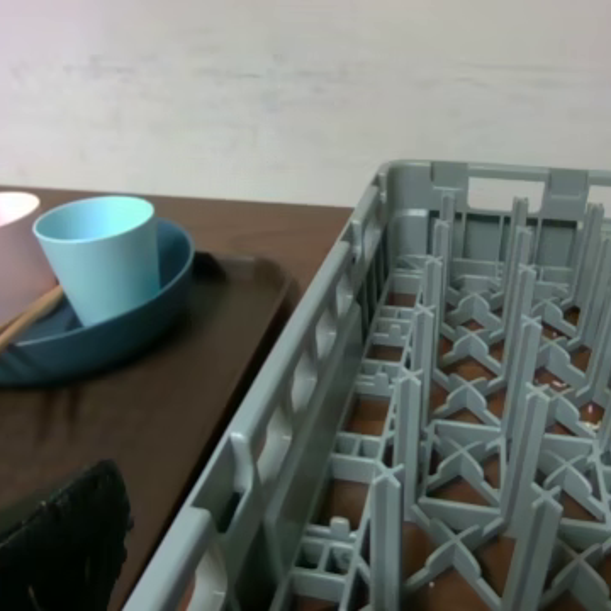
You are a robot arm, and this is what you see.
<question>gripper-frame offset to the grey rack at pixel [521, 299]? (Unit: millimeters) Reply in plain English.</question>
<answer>Shift 83mm to the right, 67mm down and 236mm forward.</answer>
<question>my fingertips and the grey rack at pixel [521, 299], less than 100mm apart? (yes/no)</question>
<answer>no</answer>
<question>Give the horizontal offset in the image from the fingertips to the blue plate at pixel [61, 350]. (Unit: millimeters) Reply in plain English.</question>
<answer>Approximately 199mm to the left.</answer>
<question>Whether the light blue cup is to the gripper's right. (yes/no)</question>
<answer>no</answer>
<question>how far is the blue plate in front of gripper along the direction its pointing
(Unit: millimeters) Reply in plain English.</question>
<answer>221mm in the pointing direction.</answer>
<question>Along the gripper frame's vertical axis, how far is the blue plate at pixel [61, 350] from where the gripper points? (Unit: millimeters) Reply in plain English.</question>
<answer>It's 95mm down.</answer>
